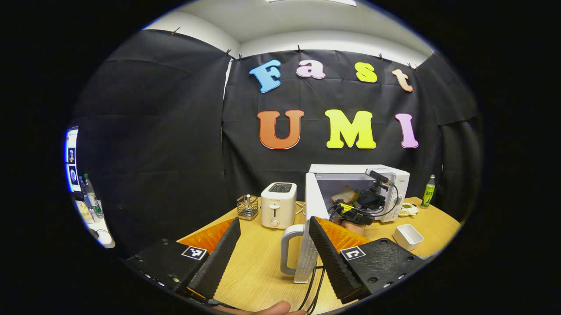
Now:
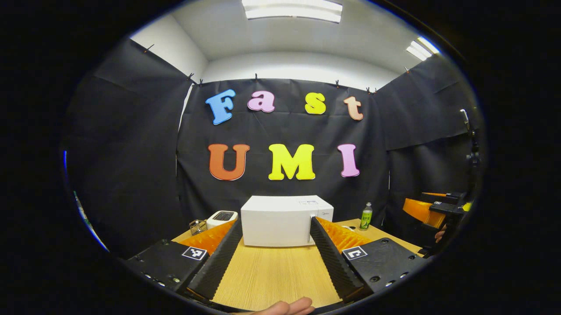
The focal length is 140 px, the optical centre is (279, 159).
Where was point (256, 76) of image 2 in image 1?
[298, 47]
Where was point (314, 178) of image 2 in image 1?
[375, 147]
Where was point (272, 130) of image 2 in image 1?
[326, 95]
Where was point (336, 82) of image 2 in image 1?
[380, 55]
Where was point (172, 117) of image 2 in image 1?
[215, 89]
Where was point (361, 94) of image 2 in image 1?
[405, 68]
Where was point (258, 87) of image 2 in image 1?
[304, 57]
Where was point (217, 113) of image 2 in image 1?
[263, 82]
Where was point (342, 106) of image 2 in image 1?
[392, 77]
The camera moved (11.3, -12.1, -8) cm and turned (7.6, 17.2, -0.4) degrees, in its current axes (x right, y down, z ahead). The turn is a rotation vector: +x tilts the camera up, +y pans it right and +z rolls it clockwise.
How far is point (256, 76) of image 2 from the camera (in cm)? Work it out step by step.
Same point in image 1: (298, 47)
Lens distortion: too large to triangulate
Depth ≈ 104.3 cm
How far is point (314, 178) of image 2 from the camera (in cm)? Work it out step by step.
Same point in image 1: (375, 147)
Lens distortion: too large to triangulate
Depth ≈ 97.6 cm
